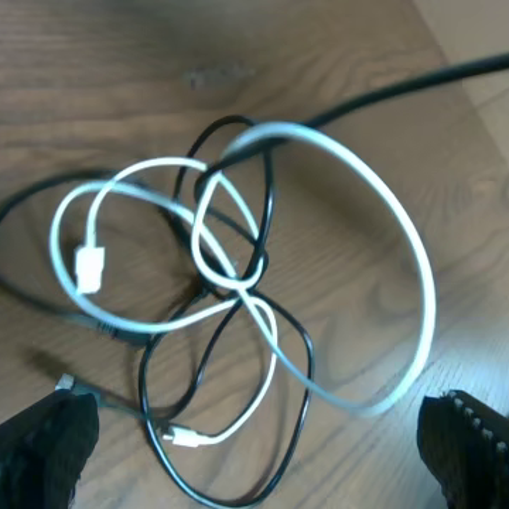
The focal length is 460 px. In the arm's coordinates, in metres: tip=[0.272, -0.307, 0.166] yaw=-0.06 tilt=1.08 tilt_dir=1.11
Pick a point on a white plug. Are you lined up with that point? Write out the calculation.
White plug: at (91, 255)
Going straight down, the gripper lands at: (42, 460)
Gap right in the picture ≈ 0.001 m
Gap up in the picture ≈ 0.107 m
Picture right, in the arm's axes = (cos(yaw), sin(yaw)) = (cos(-0.06), sin(-0.06)) = (0.998, -0.060)
Picture up, in the arm's axes = (-sin(yaw), cos(yaw)) = (0.060, 0.998)
Move = gap right × picture right + gap up × picture up = 0.001 × (0.998, -0.060) + 0.107 × (0.060, 0.998) = (0.007, 0.107) m
Goal = tip + move = (0.272, -0.307) + (0.007, 0.107) = (0.279, -0.200) m
Distance to move = √(0.007² + 0.107²) = 0.107 m
Lined up (within 0.02 m)? 0.107 ≥ 0.02, so no
